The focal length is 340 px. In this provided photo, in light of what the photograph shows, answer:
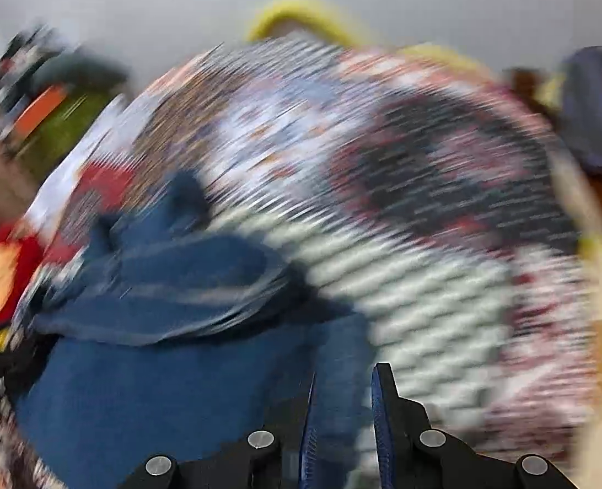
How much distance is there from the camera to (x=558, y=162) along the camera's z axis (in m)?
0.30

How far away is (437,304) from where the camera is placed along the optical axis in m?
0.22

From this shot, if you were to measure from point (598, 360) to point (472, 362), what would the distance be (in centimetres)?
9.6

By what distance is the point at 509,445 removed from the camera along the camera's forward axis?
0.15 metres

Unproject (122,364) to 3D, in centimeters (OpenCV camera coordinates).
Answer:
(-14.5, 8.8, 23.0)

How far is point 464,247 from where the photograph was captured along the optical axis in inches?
9.43

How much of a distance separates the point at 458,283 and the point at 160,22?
1.55m

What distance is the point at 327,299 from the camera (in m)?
0.24

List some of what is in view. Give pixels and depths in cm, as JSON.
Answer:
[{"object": "patchwork-patterned bedspread", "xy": [426, 272], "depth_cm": 23.7}, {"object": "crumpled blue denim jacket", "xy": [167, 354], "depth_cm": 22.0}]

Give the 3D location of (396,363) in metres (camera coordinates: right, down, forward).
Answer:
(0.062, 0.078, 0.207)

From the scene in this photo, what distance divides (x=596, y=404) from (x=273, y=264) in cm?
23.7

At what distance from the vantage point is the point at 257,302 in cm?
21.0

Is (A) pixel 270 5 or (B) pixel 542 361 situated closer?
(B) pixel 542 361

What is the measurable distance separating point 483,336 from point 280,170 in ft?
0.74

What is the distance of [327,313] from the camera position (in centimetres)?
23.3

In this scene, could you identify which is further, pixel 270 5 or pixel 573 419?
pixel 270 5

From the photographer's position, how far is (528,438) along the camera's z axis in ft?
0.47

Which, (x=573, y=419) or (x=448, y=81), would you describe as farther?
(x=448, y=81)
